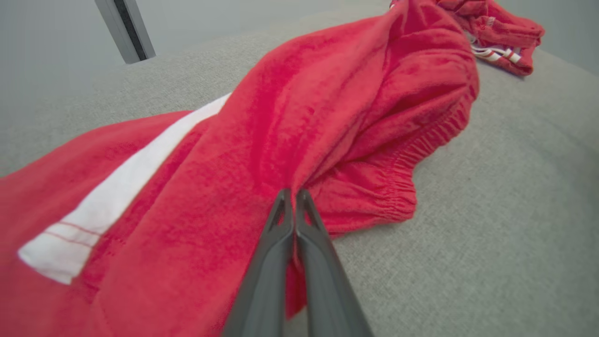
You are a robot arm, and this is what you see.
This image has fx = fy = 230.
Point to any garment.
(x=303, y=117)
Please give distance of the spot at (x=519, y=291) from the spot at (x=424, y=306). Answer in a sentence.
I get 6.5cm.
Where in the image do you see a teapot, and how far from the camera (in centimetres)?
This photo doesn't show any teapot.
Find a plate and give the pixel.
This photo doesn't show any plate.
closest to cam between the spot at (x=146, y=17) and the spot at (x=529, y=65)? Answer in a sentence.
The spot at (x=529, y=65) is the nearer one.
